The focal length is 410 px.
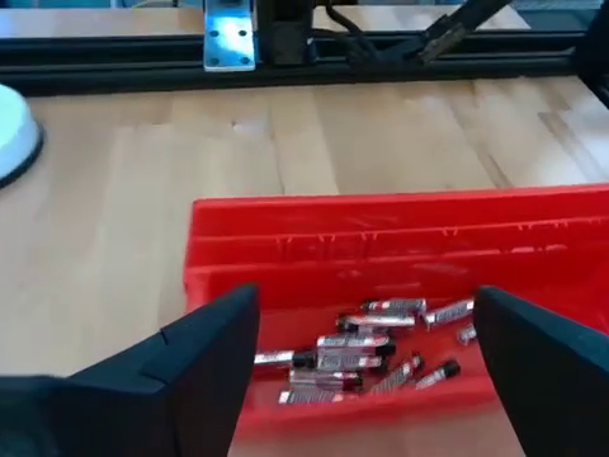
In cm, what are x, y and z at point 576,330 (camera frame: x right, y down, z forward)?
(5.1, 1.9, 7.4)

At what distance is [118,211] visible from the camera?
1.060 feet

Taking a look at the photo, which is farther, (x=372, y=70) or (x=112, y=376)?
(x=372, y=70)

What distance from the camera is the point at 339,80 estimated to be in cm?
44.2

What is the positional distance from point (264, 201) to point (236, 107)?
23.7 centimetres

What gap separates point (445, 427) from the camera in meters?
0.234

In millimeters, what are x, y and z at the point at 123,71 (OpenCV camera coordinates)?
(-180, -157, 416)

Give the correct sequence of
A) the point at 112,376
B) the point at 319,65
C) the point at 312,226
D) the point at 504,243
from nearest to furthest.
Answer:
the point at 112,376 < the point at 312,226 < the point at 504,243 < the point at 319,65

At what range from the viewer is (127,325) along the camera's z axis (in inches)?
10.46

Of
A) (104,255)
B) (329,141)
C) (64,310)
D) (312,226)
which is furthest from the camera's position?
(329,141)

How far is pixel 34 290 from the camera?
27.9cm

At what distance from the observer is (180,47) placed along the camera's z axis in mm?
443

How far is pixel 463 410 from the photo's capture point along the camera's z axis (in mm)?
240

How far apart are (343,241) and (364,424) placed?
107 mm

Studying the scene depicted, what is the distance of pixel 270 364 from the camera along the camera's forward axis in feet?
0.814

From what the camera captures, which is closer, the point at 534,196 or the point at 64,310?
the point at 534,196

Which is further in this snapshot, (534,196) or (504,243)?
(504,243)

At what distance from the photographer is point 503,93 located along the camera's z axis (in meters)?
0.449

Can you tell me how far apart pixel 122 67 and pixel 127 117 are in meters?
0.066

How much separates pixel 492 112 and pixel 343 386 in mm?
333

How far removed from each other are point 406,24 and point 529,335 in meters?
0.548

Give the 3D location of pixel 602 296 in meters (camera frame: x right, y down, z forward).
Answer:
(0.213, 0.049, 0.283)

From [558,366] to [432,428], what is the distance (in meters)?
0.193
